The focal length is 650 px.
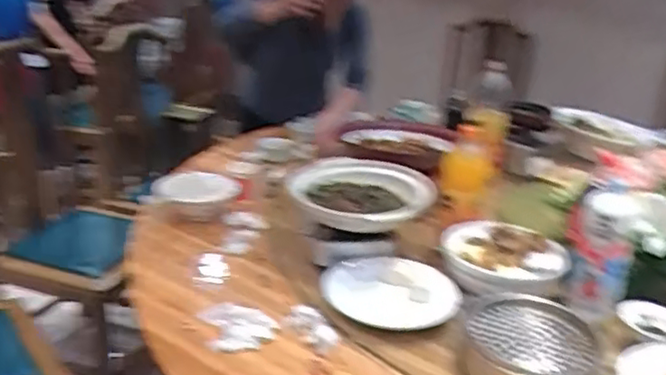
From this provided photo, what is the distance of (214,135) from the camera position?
7.675 ft

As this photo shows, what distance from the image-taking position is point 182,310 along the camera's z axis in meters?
1.18

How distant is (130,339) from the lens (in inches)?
86.55

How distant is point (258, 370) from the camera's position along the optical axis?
1037mm

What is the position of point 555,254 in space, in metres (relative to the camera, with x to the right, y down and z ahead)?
(0.442, 0.132, 1.295)

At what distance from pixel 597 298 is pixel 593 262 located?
3.26 inches

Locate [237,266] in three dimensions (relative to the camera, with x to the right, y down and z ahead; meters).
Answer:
(-0.190, 0.157, 1.295)

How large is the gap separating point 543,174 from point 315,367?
110.7cm

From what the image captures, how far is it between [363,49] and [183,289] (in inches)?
56.16

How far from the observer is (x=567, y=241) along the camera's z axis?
1.29m

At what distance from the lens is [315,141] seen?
2012mm

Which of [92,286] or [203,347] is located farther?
[92,286]

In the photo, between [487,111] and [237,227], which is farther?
[487,111]

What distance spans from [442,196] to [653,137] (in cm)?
141.3

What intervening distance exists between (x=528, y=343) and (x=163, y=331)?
61.4 cm

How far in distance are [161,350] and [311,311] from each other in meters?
0.27

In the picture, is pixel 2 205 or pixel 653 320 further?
pixel 2 205

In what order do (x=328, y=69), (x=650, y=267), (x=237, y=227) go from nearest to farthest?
(x=650, y=267) → (x=237, y=227) → (x=328, y=69)

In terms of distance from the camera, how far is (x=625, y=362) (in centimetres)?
101.2

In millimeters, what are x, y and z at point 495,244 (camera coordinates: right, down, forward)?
(336, 117, 1349)

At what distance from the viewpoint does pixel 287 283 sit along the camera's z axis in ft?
4.17

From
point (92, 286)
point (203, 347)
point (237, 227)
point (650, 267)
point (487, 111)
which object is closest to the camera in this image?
point (203, 347)

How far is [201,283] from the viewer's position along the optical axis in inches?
49.79
